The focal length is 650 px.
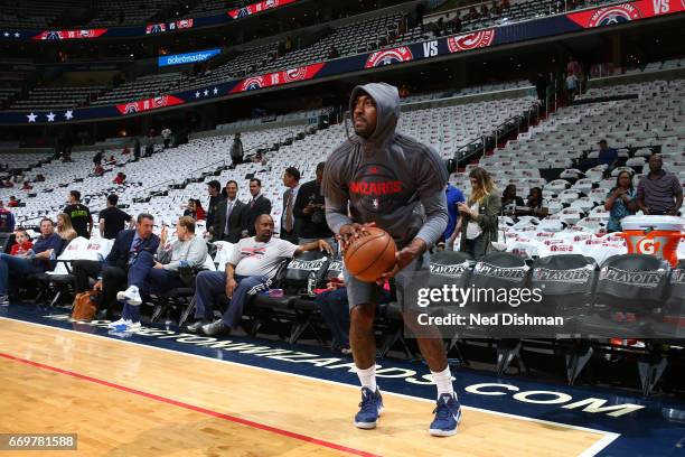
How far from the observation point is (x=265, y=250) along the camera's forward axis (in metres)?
6.15

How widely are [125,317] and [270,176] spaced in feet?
35.9

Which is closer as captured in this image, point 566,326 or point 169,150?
point 566,326

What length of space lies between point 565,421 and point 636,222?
185cm

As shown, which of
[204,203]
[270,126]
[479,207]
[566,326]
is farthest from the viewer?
[270,126]

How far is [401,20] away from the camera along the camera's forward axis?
25578 millimetres

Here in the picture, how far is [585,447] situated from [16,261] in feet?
26.9

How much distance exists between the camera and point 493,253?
4766mm

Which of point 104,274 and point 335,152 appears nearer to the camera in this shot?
point 335,152

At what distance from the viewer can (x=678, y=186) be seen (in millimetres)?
6035

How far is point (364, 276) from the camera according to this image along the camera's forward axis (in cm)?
279

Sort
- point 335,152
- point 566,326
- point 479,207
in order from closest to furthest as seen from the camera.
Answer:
point 335,152, point 566,326, point 479,207

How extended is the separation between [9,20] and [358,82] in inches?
867

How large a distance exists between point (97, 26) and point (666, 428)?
38590 mm

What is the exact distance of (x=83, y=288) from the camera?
7.68 metres

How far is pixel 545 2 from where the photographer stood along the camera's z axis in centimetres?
1892

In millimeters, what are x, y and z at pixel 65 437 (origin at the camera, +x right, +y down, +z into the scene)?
(-1200, 905, 2814)

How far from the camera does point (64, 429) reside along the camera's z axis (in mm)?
2961

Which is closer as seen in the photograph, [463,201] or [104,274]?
[463,201]

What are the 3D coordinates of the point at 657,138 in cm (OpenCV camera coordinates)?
(565, -162, 1165)

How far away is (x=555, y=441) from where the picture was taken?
2.84m

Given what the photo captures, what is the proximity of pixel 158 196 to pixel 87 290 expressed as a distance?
41.4 ft

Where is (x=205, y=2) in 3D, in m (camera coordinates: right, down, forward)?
(-7.59, -12.48, 35.94)
